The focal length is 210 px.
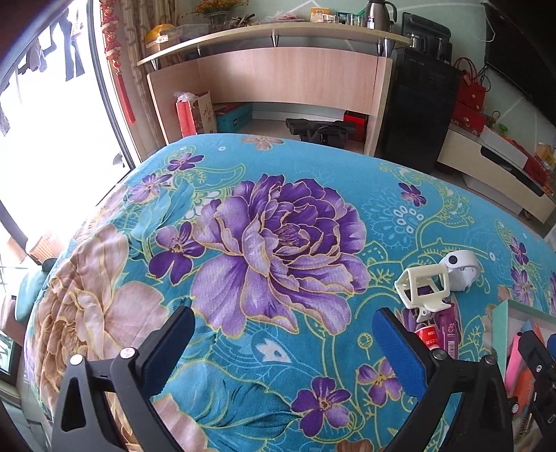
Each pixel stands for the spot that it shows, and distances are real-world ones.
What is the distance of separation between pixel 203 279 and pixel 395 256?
0.197 meters

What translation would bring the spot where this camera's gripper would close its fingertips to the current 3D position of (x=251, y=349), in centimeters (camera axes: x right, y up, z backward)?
(-2.4, -4.9, -2.5)

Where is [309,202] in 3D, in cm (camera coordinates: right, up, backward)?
(3.3, 5.2, -25.3)

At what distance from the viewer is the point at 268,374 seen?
0.142 m

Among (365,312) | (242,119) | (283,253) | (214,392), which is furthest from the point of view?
(242,119)

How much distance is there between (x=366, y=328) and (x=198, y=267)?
0.552 feet

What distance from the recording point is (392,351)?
8.2cm

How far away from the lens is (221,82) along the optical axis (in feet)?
3.664

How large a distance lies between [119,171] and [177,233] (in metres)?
1.650

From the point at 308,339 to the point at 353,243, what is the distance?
0.109 meters

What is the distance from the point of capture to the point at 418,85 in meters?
0.658

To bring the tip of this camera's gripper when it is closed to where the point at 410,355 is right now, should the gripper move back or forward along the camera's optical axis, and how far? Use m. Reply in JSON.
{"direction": "back", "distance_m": 0.064}

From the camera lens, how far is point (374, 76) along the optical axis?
0.832 metres

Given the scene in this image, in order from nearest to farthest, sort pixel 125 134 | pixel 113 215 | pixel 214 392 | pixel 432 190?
pixel 214 392, pixel 113 215, pixel 432 190, pixel 125 134

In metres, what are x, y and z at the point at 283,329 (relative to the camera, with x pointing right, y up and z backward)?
(0.001, -0.069, -0.166)

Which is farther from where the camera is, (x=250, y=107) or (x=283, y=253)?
(x=250, y=107)

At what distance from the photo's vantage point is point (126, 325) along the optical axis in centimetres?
15.8

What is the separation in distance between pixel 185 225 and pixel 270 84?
4.289ft

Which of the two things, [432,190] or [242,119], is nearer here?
[432,190]

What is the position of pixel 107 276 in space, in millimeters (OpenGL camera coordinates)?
(-203, -36, -185)

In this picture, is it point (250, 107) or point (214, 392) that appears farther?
point (250, 107)

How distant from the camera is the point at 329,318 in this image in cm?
17.0

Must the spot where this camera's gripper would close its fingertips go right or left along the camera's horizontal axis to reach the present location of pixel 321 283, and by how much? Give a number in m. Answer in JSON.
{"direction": "right", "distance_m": 0.037}

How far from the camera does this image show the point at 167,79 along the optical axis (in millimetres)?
864

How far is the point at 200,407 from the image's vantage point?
4.79 inches

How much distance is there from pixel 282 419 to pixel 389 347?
3.96 inches

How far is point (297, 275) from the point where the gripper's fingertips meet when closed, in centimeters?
6.9
